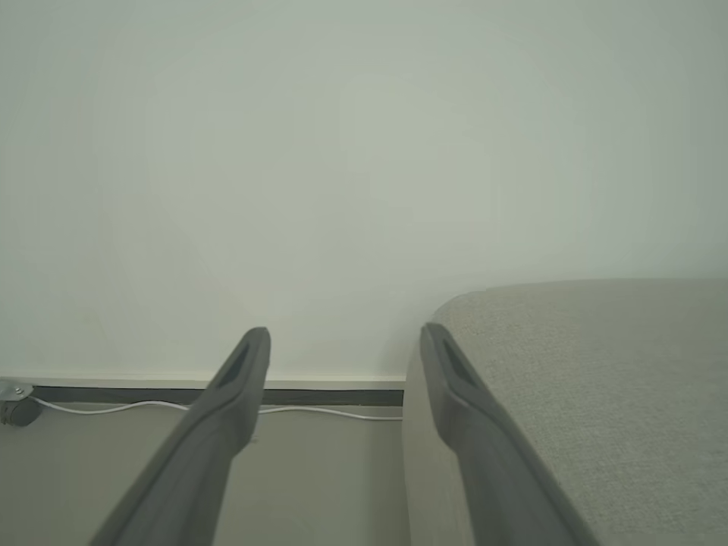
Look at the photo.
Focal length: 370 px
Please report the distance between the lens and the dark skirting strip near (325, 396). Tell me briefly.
The dark skirting strip near (325, 396) sits about 28.5 in away.

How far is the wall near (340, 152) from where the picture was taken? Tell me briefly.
20.6 in or so.

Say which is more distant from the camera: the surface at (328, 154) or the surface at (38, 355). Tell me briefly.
I think the surface at (38, 355).

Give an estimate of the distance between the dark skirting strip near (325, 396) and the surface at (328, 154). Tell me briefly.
17.9 in

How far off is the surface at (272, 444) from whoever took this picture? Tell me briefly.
I'd estimate 25.6 in.

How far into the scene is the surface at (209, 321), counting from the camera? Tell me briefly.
It's about 25.7 in away.

